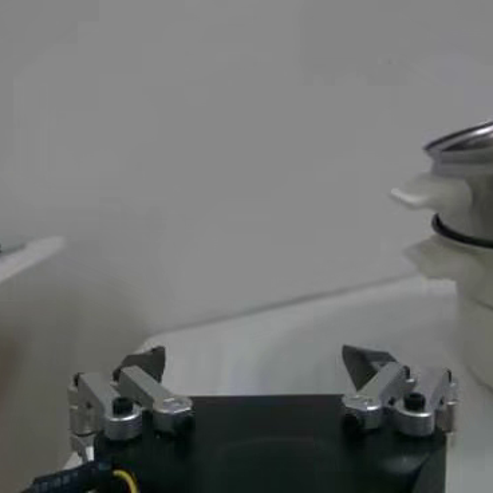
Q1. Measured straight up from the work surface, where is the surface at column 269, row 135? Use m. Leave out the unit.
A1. 0.270

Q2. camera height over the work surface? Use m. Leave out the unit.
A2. 0.265

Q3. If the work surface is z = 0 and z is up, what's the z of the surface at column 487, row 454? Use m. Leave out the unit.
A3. 0.000

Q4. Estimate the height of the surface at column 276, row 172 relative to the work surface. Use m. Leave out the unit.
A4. 0.213

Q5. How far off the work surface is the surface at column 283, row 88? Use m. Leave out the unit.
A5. 0.330

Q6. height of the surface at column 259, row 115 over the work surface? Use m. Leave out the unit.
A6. 0.302

